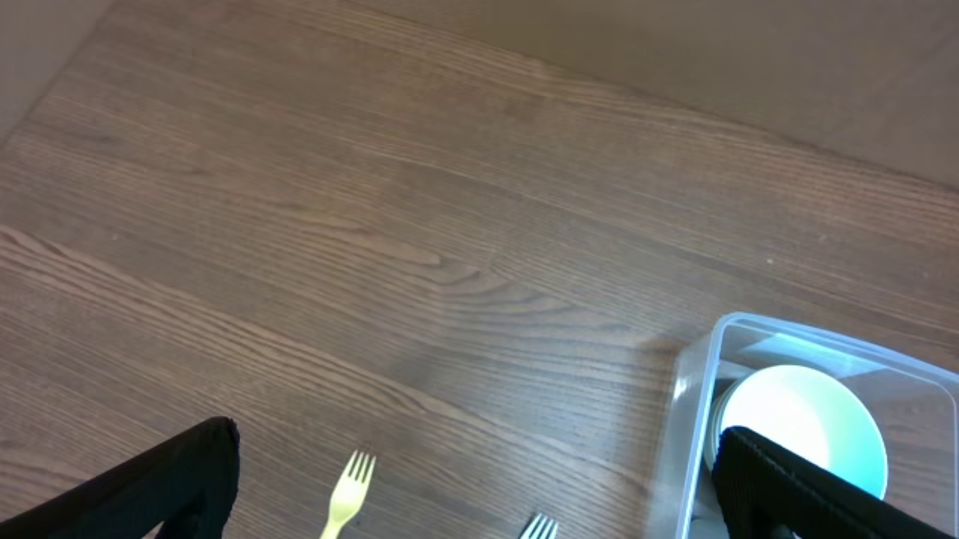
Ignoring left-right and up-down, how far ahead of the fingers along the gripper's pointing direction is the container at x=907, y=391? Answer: Approx. 8.5 in
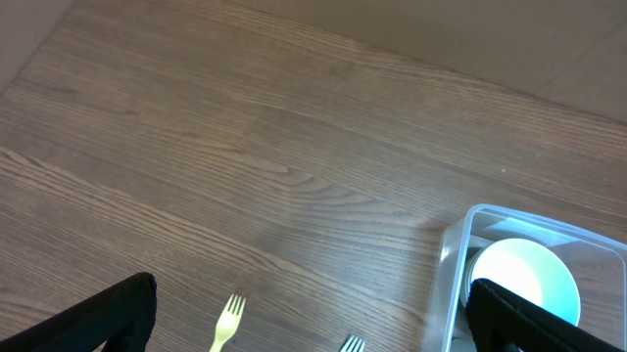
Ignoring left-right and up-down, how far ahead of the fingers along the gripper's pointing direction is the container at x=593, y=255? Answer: Approx. 8.5 in
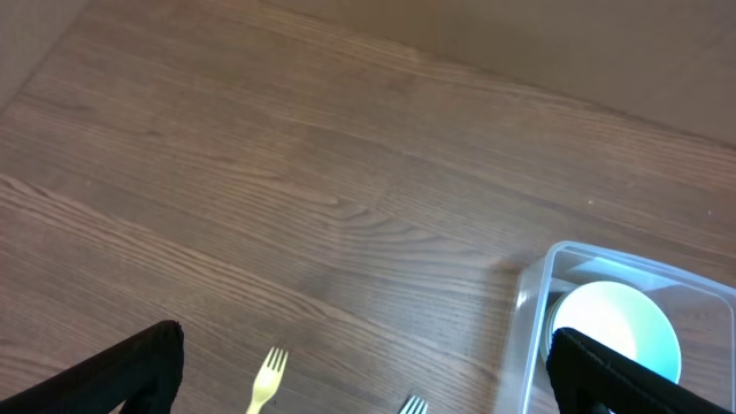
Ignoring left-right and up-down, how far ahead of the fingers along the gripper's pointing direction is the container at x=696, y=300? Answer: Approx. 8.4 in
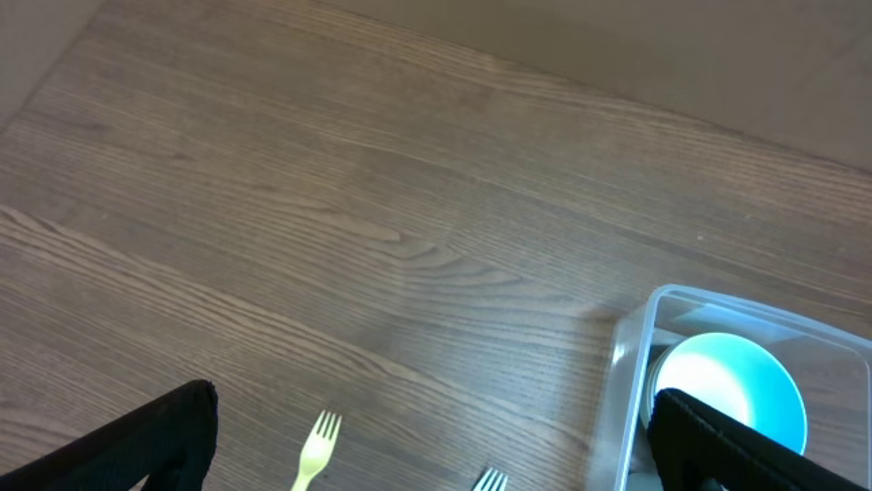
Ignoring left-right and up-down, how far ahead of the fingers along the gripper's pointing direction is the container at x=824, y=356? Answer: Approx. 8.5 in
